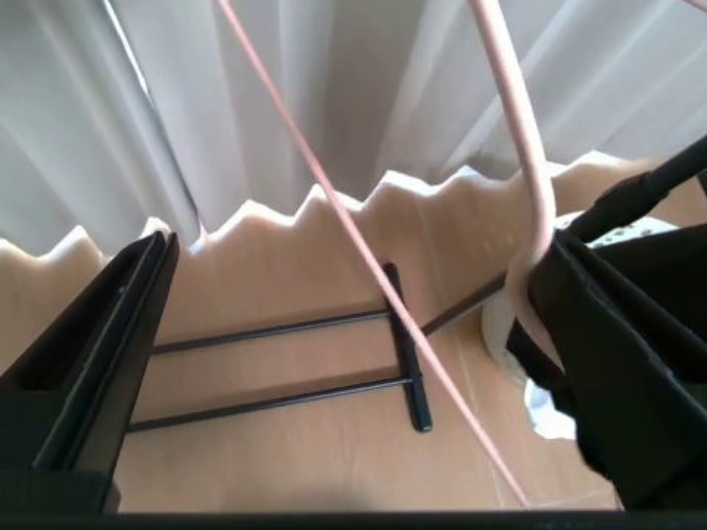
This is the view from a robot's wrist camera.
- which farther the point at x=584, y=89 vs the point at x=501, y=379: the point at x=501, y=379
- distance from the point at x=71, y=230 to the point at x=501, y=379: 1074 mm
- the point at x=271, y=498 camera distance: 1042 mm
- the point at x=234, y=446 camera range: 1064 mm
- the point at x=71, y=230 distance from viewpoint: 1060 mm
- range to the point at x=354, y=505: 1059 mm
